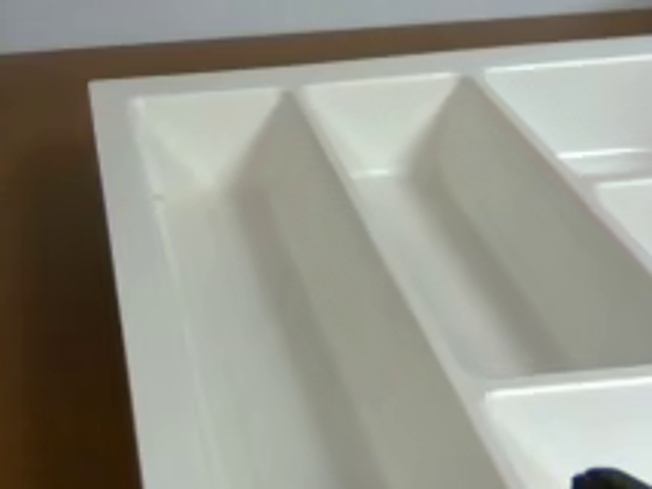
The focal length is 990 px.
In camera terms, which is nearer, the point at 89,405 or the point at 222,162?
the point at 89,405

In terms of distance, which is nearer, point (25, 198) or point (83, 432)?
point (83, 432)

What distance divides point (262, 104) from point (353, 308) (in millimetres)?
122

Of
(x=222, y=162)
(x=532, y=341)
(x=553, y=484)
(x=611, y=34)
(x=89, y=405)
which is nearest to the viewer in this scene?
(x=553, y=484)

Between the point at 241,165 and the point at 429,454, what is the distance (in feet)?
0.631

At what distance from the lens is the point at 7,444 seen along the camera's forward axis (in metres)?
0.321

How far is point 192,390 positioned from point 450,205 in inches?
8.64

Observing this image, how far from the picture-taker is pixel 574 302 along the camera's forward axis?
0.384m

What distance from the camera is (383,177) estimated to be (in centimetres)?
48.2

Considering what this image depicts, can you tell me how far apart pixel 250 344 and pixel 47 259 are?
9.8 centimetres

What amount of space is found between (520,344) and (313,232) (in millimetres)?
89

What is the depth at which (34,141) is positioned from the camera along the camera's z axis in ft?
1.614

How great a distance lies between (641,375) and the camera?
0.303 m

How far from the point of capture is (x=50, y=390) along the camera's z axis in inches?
13.60

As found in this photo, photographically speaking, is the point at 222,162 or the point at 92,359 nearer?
the point at 92,359

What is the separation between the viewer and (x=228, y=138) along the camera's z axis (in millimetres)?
453

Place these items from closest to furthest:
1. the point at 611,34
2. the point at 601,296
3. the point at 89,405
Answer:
the point at 89,405 < the point at 601,296 < the point at 611,34

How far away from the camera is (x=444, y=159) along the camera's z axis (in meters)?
0.476

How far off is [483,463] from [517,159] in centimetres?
18.2

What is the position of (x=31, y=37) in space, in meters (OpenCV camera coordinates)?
(-0.180, -0.127, 0.581)

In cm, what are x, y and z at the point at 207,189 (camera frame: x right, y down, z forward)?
(-5.6, -2.5, 45.9)

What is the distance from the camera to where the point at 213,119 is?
0.447m

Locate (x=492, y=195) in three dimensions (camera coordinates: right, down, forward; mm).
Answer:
(67, -21, 441)
